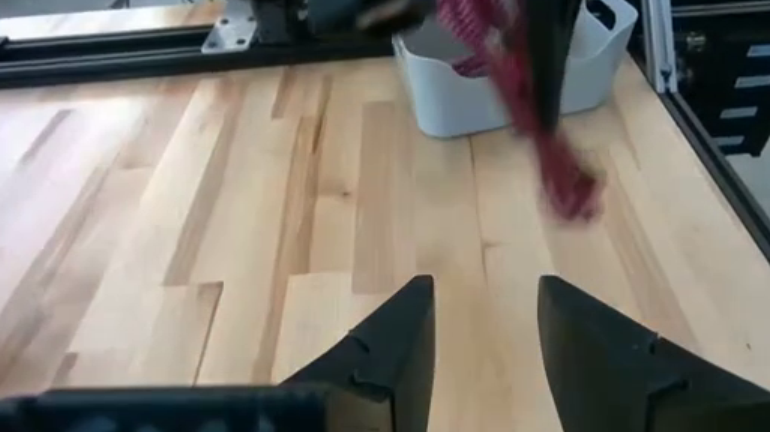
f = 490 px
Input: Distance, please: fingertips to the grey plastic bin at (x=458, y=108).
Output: around 0.306 meters
